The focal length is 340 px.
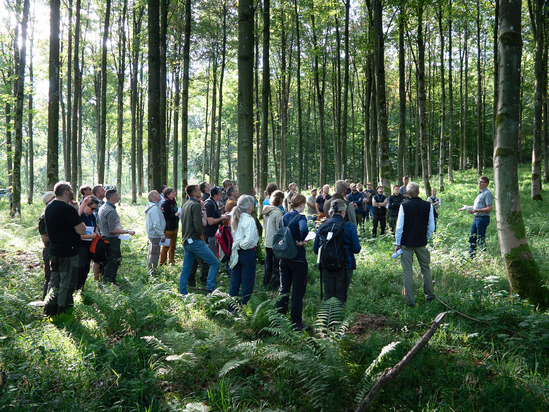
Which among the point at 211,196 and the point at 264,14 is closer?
the point at 211,196

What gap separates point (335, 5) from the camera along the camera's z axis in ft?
49.5

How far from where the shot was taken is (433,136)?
3526 cm

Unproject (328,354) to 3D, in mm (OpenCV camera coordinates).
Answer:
(558, 1556, 3591)

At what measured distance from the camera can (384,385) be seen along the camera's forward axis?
3.45 m

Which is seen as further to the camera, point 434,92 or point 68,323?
point 434,92

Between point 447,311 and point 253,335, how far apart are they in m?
2.87

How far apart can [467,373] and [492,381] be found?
279 millimetres

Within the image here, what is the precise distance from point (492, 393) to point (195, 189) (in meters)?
5.47

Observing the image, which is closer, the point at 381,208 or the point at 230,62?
the point at 381,208

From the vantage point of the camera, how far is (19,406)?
2.92 meters

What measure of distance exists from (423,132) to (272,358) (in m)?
15.8

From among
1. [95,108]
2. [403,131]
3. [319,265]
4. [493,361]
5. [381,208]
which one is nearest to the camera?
[493,361]

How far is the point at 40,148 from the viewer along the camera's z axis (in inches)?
2402

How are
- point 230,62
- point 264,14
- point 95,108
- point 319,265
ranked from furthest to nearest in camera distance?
point 95,108
point 230,62
point 264,14
point 319,265

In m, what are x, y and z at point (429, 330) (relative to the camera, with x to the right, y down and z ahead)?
(1.20, 0.97, 2.72)

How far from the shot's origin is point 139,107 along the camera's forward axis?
25738mm

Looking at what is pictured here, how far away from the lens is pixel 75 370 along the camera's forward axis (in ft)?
11.3

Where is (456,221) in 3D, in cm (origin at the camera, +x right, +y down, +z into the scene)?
(711, 62, 1374)

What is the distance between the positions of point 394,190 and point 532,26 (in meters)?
10.0

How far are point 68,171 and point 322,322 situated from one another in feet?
56.5

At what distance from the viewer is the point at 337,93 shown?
2377cm

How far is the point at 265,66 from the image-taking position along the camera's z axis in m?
11.0
